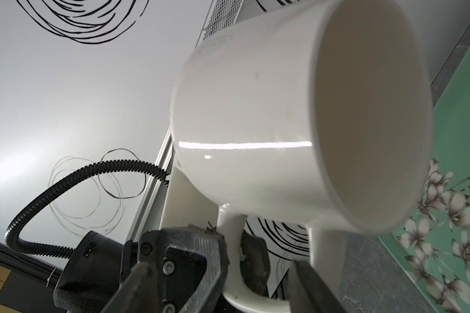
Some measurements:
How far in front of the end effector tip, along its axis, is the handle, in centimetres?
0.9 cm
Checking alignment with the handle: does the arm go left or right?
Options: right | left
right
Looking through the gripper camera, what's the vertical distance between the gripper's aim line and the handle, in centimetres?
up by 0.4 cm
